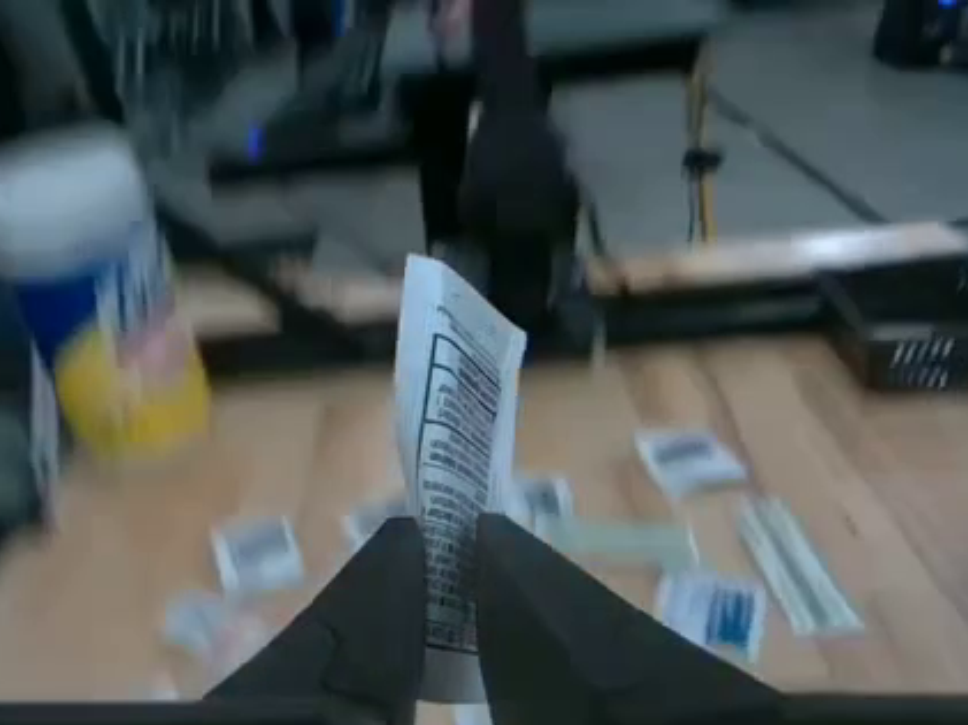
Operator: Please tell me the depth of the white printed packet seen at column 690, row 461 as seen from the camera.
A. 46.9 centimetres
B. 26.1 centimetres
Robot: A
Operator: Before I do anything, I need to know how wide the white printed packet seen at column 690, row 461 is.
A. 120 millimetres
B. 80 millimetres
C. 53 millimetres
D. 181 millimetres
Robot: C
